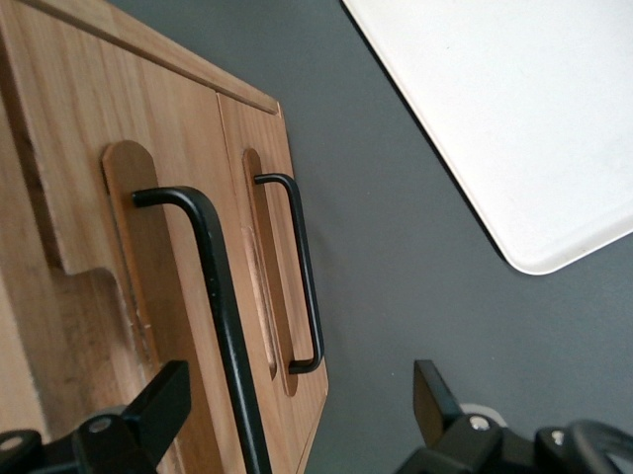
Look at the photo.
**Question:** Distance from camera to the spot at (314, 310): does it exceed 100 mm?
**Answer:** Yes.

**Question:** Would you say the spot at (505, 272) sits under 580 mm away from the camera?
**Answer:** Yes.

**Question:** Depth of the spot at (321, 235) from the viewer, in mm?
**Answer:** 437

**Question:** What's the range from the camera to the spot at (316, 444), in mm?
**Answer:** 495

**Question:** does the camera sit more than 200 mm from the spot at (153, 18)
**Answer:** Yes.

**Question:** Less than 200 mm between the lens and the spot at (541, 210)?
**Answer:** No.

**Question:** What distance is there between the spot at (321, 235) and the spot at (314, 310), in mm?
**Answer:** 139

